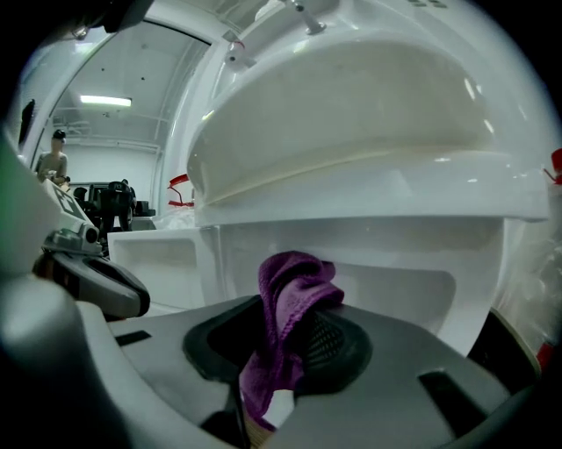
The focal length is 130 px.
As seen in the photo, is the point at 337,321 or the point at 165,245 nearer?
the point at 337,321

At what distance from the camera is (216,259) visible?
6.90 inches

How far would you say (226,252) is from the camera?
0.573ft

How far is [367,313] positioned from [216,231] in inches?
7.28

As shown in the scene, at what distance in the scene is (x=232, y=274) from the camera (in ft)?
0.580

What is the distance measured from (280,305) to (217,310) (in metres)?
0.041

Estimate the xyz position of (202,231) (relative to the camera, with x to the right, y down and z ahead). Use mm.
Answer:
(-112, 7, 170)

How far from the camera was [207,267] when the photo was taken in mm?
174

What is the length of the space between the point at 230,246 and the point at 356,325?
16.1cm

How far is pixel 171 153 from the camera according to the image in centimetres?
59.4

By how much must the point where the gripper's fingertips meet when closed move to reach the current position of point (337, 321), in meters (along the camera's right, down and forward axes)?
(0.036, -0.003, -0.049)

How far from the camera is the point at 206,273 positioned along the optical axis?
0.174 meters

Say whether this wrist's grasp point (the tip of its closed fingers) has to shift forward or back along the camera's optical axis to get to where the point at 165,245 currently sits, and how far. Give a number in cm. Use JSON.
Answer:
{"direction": "forward", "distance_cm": 9.7}

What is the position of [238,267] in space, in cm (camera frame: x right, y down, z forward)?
(-5.9, 5.5, 17.2)

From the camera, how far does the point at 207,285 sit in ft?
0.574

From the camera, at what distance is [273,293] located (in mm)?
92

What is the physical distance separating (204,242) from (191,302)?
15.0 cm

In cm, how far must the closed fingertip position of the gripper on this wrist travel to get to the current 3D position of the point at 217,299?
12.9

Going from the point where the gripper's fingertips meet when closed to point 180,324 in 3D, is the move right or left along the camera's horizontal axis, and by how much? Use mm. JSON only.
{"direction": "left", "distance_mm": 42}

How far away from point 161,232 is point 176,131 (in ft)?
2.828

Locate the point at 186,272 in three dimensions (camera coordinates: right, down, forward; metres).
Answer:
(-0.177, 0.085, 0.209)

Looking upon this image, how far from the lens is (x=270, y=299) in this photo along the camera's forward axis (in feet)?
0.299

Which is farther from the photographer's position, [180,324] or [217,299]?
[217,299]

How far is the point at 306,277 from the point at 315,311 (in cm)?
2.3
